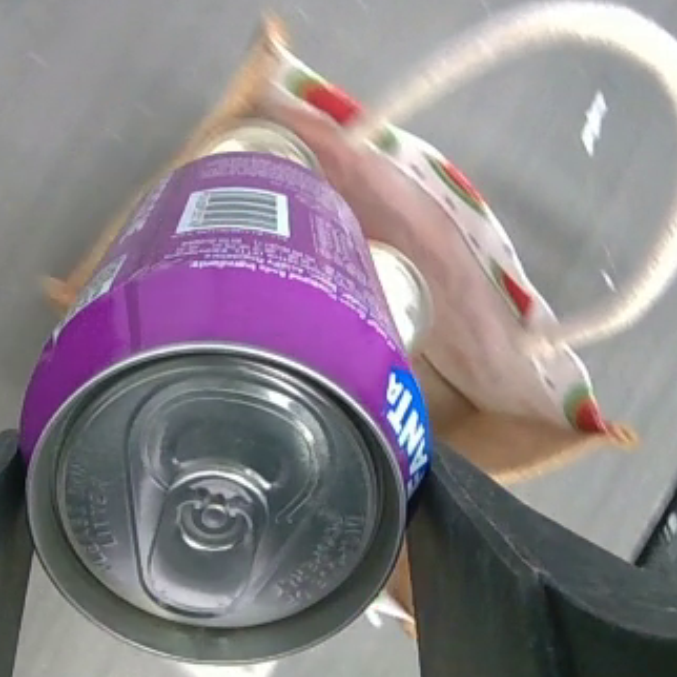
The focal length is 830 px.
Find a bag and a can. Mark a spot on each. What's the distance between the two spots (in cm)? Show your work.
Bag: pixel (509, 394), depth ≈ 37.9 cm
Can: pixel (223, 417), depth ≈ 11.8 cm
Gap in the image plane ≈ 13.1 cm
Depth gap = 37.9 - 11.8 = 26.1 cm
Straight-line distance = √(gap in the image plane² + depth gap²) = √(13.1² + 26.1²) = 29.2 cm
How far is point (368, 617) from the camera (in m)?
0.46
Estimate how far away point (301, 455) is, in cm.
12.1
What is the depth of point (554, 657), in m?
0.07
